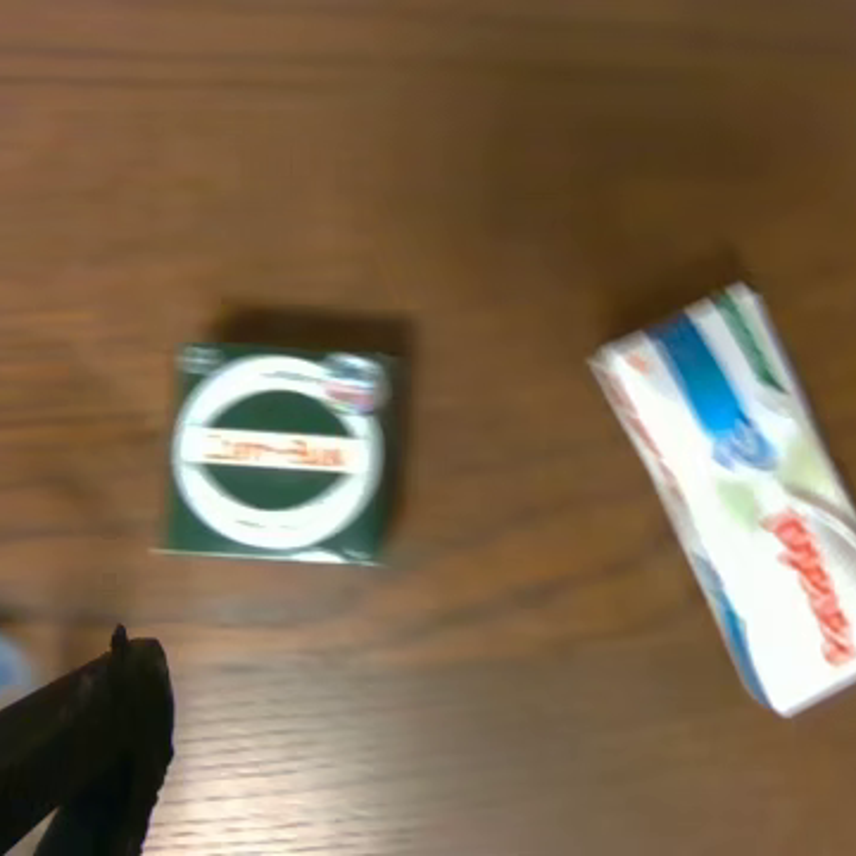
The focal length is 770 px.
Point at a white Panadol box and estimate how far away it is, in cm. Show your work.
Location: (697, 376)
Endpoints: (669, 321), (845, 684)
Apparent size = sqrt((845 - 669)^2 + (684 - 321)^2) = 403 px
Physical size ≈ 12.0 cm
Distance = focal length * physical size / apparent size = 770 * 12.0 / 403 = 22.9 cm
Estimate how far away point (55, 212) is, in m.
0.249
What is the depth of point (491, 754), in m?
0.250
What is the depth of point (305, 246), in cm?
25.3
